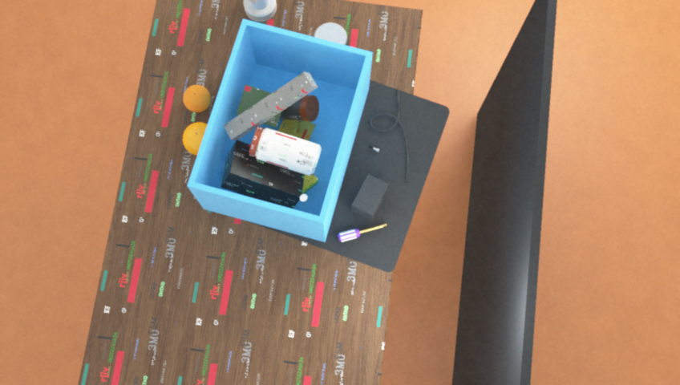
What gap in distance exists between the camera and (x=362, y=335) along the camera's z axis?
6.004 ft

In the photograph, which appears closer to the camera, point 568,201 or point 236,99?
point 236,99

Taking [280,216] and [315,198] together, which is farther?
[315,198]

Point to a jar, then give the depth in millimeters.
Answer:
(285, 151), 1735 millimeters

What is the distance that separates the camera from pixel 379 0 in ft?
9.258

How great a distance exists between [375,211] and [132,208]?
0.578 meters

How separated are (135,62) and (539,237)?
167.2cm

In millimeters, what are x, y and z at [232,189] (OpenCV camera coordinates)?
(-240, -6, 1778)

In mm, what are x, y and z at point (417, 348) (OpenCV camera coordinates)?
(246, 495, 2530)

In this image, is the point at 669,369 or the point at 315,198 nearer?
the point at 315,198

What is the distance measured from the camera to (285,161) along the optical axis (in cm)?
174.3

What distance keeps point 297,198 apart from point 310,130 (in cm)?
20.5

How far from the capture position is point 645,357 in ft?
8.291

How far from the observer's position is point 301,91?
1.708 metres

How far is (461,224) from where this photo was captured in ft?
8.623

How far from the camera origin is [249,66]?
1.923 meters

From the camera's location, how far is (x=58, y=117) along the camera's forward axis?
271.1 centimetres

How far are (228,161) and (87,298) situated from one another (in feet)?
3.401
